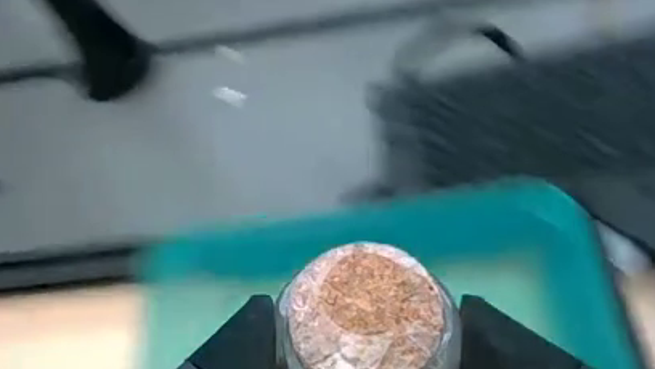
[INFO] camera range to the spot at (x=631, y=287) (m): 0.25
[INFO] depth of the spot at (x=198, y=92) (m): 1.55
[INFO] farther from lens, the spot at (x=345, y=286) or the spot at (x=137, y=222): spot at (x=137, y=222)
